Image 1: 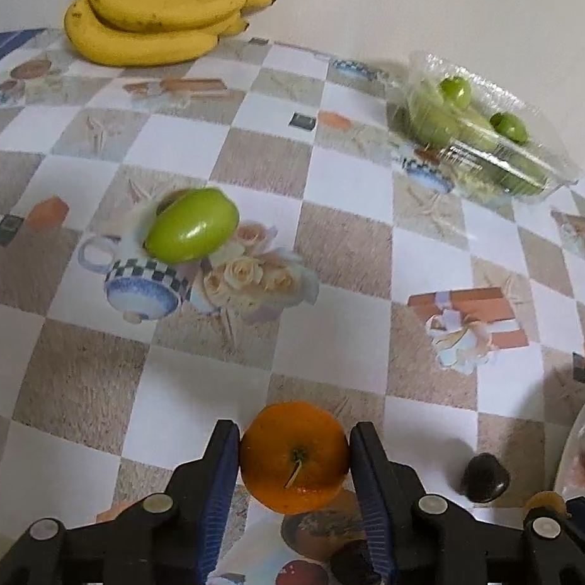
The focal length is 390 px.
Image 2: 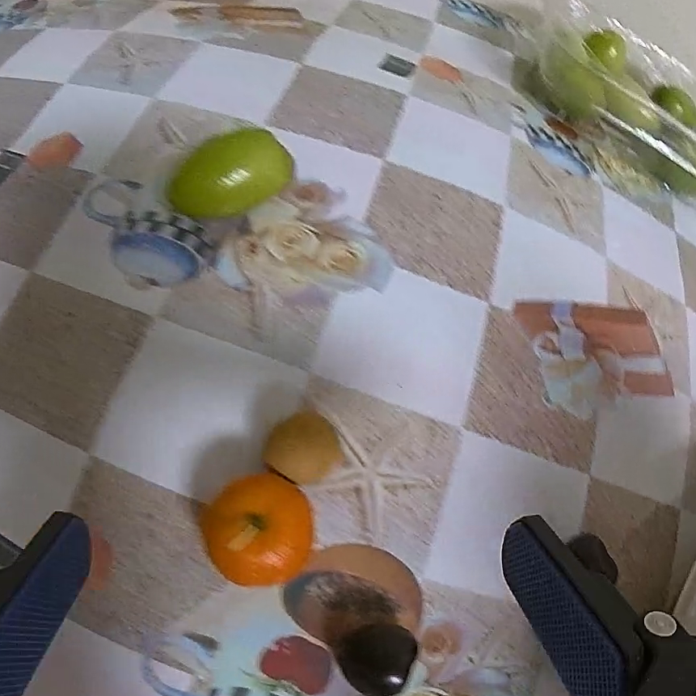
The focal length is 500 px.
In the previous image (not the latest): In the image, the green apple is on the right.
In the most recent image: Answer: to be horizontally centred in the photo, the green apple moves right.
